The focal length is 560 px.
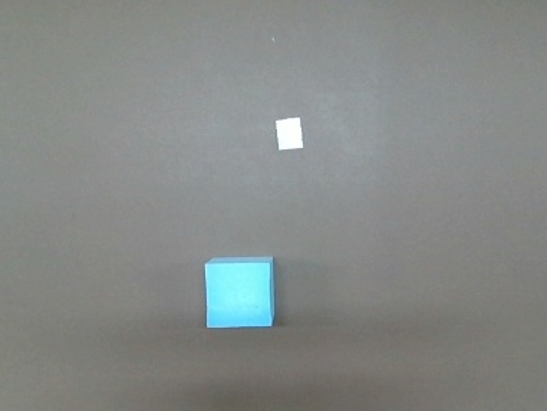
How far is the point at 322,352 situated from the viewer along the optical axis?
0.562 metres

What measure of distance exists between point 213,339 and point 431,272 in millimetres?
233

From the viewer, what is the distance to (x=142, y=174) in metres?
0.568

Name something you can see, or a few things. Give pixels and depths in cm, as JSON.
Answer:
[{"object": "small pale scrap", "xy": [290, 132], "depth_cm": 56.4}, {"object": "blue block", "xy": [240, 293], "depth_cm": 50.4}]

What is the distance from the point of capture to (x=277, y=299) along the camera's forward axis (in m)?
0.564

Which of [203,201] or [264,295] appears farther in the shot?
[203,201]

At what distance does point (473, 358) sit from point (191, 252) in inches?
12.12

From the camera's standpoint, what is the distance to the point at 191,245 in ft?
1.858

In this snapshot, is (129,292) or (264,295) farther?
(129,292)

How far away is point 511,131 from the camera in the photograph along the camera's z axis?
55.9 cm

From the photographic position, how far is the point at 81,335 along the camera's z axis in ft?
1.864

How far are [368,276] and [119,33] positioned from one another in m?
0.347

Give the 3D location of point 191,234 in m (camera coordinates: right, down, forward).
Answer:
(-0.083, 0.031, 0.566)

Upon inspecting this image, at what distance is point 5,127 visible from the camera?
0.571 m

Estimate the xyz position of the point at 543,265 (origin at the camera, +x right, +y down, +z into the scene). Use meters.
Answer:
(0.272, 0.060, 0.557)

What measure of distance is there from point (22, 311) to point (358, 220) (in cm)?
36.0

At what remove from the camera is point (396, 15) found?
562mm
